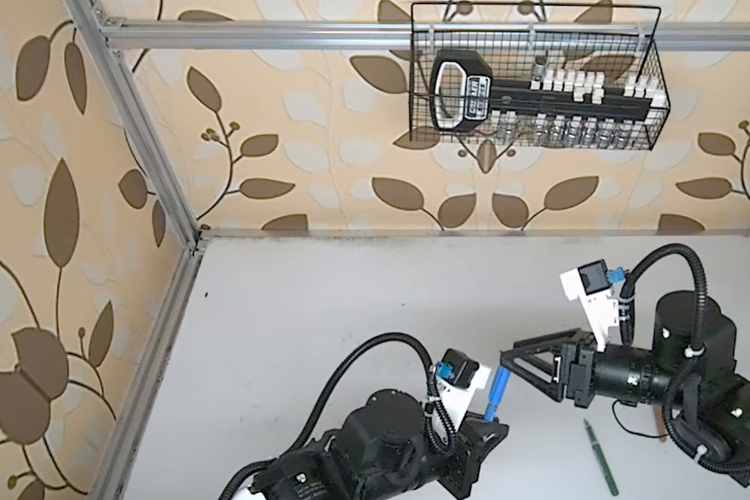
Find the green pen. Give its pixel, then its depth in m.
(604, 469), 0.913 m
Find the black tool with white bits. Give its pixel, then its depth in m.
(576, 89), 0.832 m
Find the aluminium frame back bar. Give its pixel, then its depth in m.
(605, 34), 0.915 m
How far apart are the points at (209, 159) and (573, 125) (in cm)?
66.1
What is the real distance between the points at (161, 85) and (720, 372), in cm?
94.7
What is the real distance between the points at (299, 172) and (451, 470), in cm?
70.9
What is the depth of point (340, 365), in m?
0.673
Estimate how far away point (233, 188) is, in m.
1.183
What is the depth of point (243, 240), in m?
1.222
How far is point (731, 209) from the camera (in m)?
1.210
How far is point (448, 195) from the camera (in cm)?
119.4
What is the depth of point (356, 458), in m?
0.538
